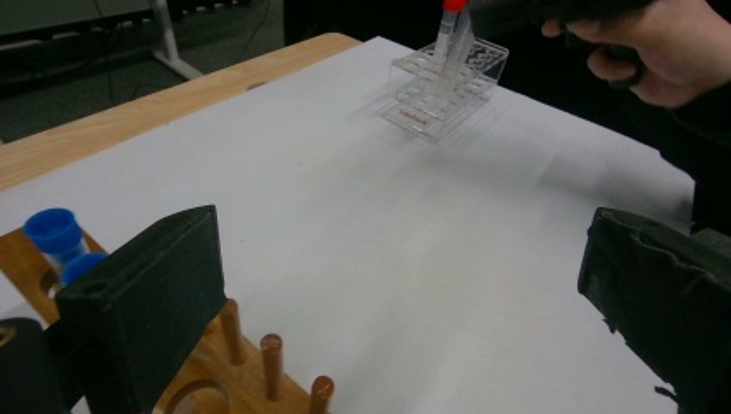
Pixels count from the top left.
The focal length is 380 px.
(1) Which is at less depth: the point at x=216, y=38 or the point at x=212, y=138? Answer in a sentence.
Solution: Of the point at x=216, y=38 and the point at x=212, y=138, nearest the camera position is the point at x=212, y=138.
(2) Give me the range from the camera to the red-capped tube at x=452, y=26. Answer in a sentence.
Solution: The distance between the lens and the red-capped tube at x=452, y=26 is 440 mm.
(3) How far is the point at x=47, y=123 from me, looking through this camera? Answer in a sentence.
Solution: As far as I can tell, the point at x=47, y=123 is 1316 mm from the camera.
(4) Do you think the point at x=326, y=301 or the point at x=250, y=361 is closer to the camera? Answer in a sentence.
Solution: Of the point at x=326, y=301 and the point at x=250, y=361, nearest the camera position is the point at x=250, y=361.
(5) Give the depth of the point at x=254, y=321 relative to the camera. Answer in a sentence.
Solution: The z-distance from the camera to the point at x=254, y=321 is 257 mm.
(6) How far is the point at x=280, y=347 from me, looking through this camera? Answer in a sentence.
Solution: The distance between the lens and the point at x=280, y=347 is 173 mm.
